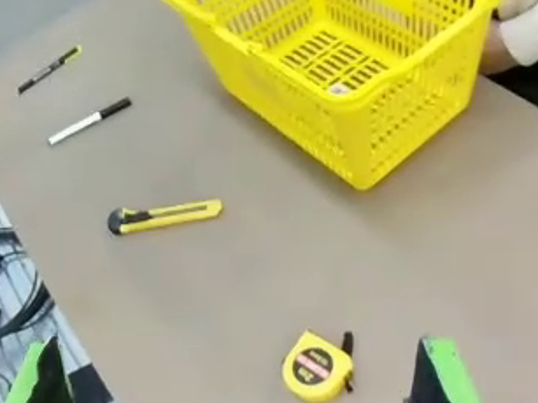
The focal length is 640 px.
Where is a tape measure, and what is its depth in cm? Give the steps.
Pixel: (318, 367)
Opposite edges: (283, 367), (353, 367)
Span in pixels = 353 - 283 = 70 px
Physical span ≈ 6.6 cm
Distance = focal length · physical span / span in pixels = 640 · 6.6 / 70 = 60.3 cm
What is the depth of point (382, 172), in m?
0.697
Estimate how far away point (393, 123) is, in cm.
63.5
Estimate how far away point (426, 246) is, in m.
0.649
